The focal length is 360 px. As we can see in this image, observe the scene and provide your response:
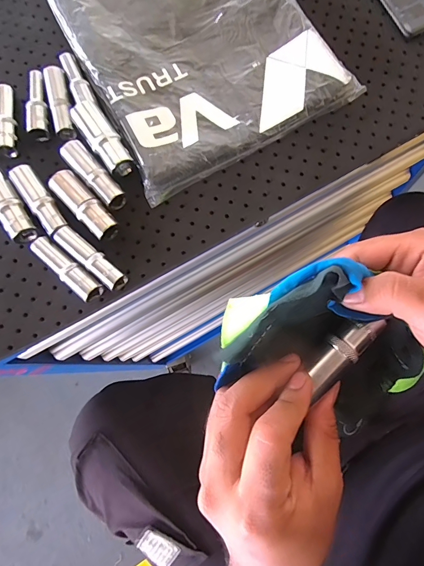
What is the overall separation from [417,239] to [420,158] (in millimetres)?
406

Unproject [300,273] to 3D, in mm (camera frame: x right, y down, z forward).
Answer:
(49, -5, 188)

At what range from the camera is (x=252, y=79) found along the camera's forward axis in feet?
1.256

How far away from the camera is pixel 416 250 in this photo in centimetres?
19.7

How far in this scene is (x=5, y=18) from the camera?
44.7cm

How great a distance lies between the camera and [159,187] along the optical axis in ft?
1.187

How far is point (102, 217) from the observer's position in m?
0.353

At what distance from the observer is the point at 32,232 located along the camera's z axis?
370 mm

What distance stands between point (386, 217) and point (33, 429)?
4.311 feet

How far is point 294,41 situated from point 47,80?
0.266 m

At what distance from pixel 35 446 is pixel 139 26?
4.327 ft

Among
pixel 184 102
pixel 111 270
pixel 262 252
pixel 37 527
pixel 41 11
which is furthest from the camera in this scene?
pixel 37 527

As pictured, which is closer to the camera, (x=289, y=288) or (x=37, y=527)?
(x=289, y=288)

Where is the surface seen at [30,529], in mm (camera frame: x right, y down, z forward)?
(-578, 799, 1224)

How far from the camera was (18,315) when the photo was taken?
0.357 meters

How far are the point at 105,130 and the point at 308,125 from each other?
0.211m

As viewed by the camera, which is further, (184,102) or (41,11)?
(41,11)

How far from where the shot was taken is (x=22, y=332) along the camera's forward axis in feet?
1.153

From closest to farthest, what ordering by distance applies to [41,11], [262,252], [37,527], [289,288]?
[289,288] < [41,11] < [262,252] < [37,527]

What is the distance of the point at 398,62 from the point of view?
38.1cm

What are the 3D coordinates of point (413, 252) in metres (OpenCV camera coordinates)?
(0.118, -0.018, 0.198)

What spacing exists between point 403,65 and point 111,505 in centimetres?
58.2
